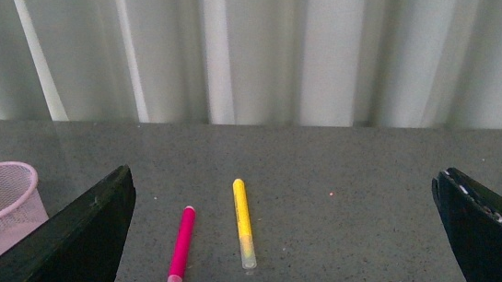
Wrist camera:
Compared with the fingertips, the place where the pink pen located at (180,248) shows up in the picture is lower.
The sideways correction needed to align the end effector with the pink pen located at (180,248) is 86 millimeters to the left.
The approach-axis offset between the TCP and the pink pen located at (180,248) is 195 millimeters.
